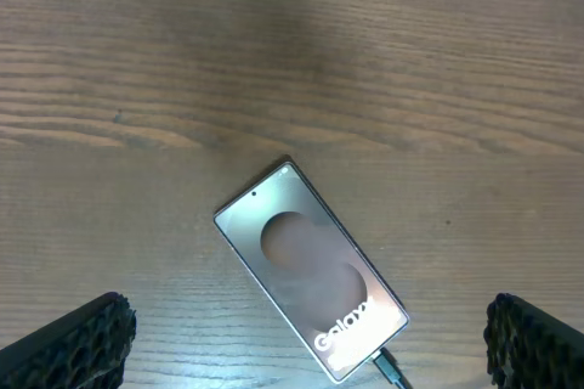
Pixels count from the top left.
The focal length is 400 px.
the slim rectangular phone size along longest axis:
16 cm
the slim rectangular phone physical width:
8 cm
